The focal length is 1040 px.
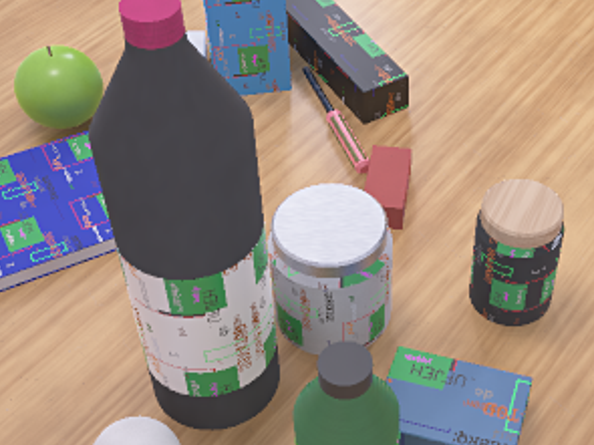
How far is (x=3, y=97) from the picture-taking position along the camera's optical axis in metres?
0.982

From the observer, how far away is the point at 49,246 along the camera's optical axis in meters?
0.828

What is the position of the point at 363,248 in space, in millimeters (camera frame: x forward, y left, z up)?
(694, -45, -17)

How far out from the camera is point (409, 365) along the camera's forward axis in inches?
27.97

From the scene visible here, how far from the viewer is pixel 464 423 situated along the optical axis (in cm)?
67.5

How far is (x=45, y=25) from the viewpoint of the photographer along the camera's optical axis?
1059mm

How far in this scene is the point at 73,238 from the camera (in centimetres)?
83.3

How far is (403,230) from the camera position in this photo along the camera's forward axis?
84.1 centimetres

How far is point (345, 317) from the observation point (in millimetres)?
719

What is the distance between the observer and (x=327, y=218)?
0.715m

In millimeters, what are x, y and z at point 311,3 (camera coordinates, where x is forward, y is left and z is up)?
(1005, -16, 210)
